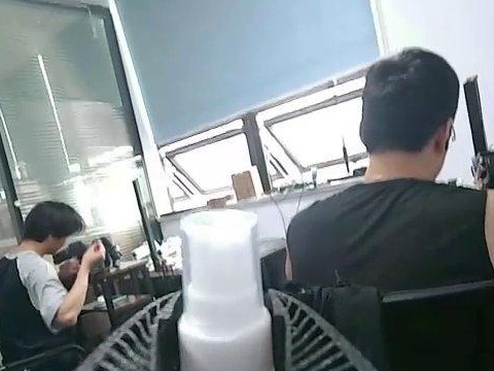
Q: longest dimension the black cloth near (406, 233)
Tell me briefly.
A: Probably 0.323 m.
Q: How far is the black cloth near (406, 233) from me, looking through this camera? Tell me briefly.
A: Approximately 0.727 m.
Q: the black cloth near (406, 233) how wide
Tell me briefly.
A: 0.181 m
